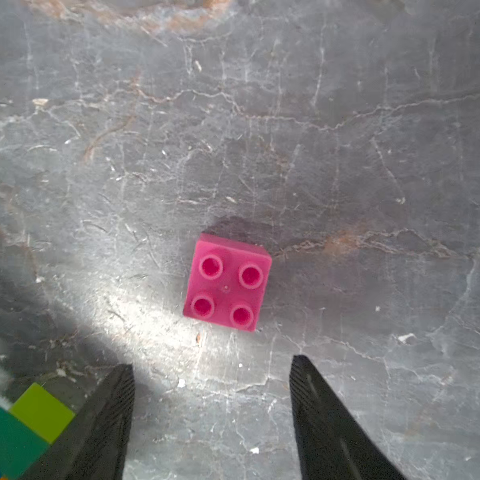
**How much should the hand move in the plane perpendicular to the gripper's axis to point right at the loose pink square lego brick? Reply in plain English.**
Along its own axes, the gripper should go toward the loose pink square lego brick by 0.8 cm right and 2.1 cm up.

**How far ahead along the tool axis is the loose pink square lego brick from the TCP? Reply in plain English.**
The approach depth from the fingertips to the loose pink square lego brick is about 2.8 cm.

